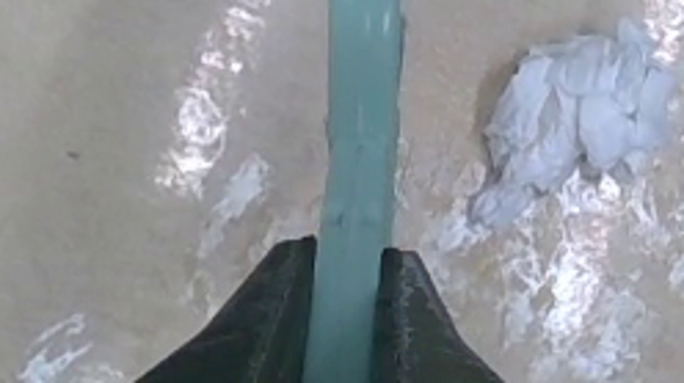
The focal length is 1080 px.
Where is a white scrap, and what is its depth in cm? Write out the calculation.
Pixel: (583, 106)
Endpoints: (490, 148), (671, 76)
Size in the image = sqrt((671 - 490)**2 + (148 - 76)**2) = 195 px
Physical size ~ 5.7 cm
Distance = focal length * physical size / size in the image = 1080 * 5.7 / 195 = 31.6 cm
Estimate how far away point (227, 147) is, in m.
0.32
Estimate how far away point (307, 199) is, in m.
0.32
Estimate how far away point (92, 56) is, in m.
0.32
